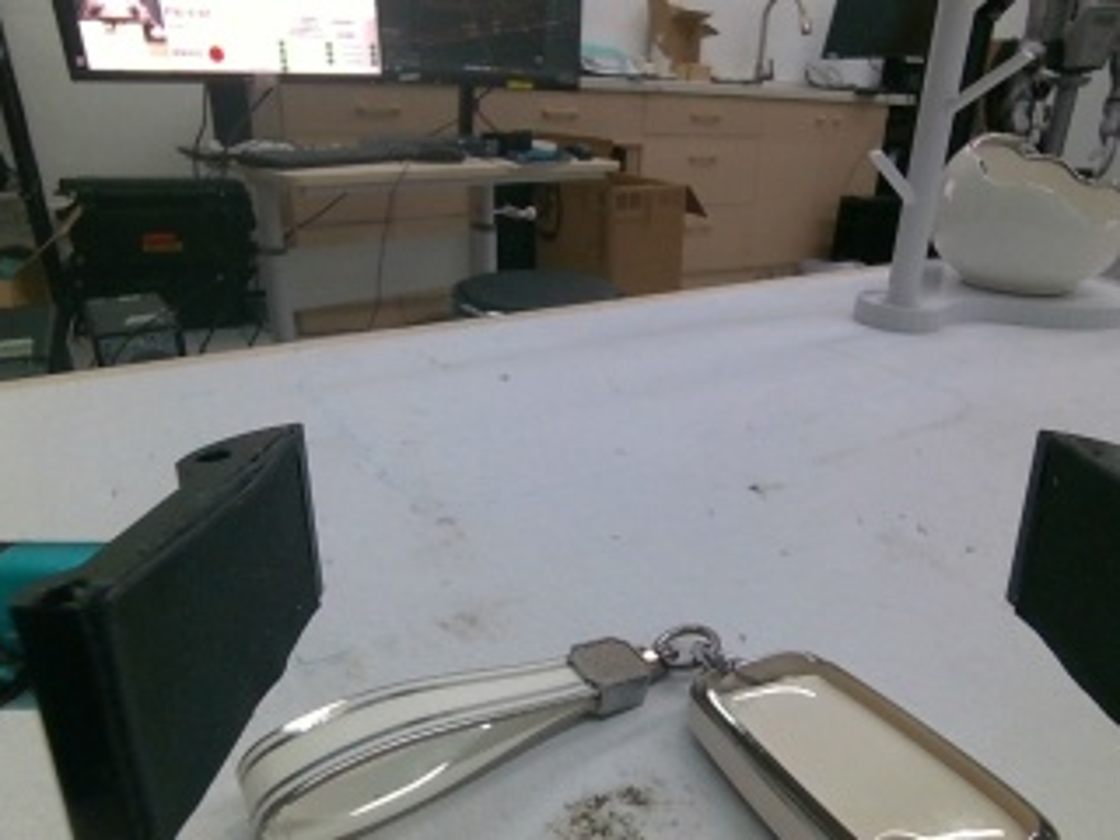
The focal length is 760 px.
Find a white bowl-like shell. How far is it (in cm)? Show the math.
Location: (1034, 229)
Opposite edges: (999, 289), (1058, 162)
Apparent span = √((1058 - 999)² + (289 - 162)²) = 140 px
True span ≈ 10.3 cm
Distance from the camera = focal length × true span / apparent span = 760 × 10.3 / 140 = 55.9 cm
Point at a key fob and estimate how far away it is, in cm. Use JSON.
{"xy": [838, 764], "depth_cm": 15.4}
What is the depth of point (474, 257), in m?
2.050
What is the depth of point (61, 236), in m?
2.195
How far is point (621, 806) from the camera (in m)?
0.156
